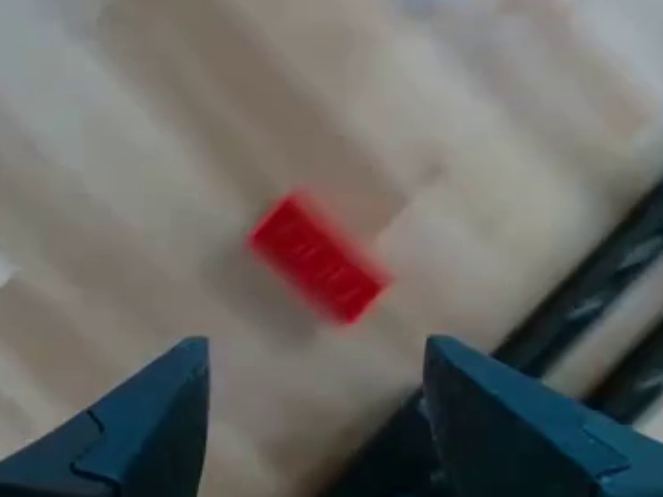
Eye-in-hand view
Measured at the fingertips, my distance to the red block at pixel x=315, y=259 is one hundred sixty-eight millimetres.
